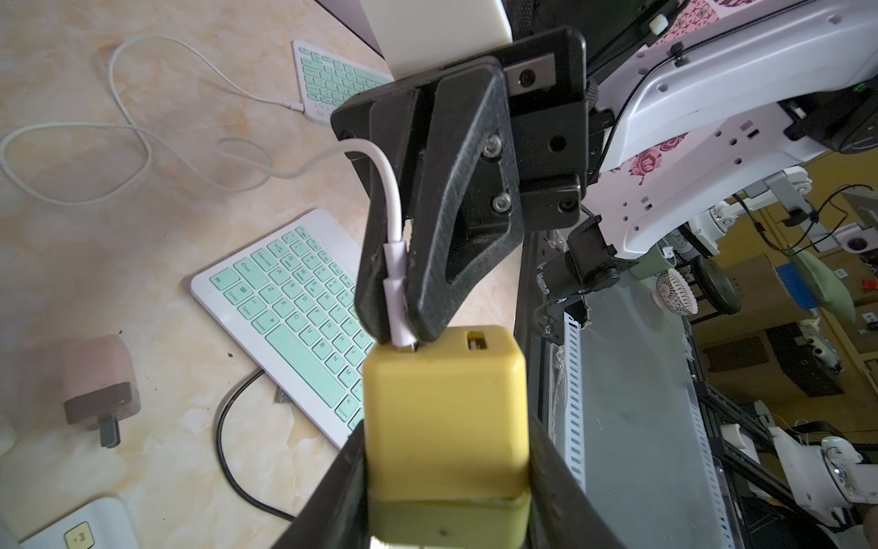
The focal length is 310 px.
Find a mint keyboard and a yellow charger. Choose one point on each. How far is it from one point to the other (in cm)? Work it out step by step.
Mint keyboard: pixel (279, 294), depth ≈ 29.1 cm
Yellow charger: pixel (446, 395), depth ≈ 7.0 cm
Difference in the image plane ≈ 15.6 cm
Depth difference = 29.1 - 7.0 = 22.1 cm
Straight-line distance = sqrt(difference in the image plane^2 + depth difference^2) = sqrt(15.6^2 + 22.1^2) = 27.1 cm
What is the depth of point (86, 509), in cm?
18.4
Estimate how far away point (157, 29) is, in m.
0.351
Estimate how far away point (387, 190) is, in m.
0.082
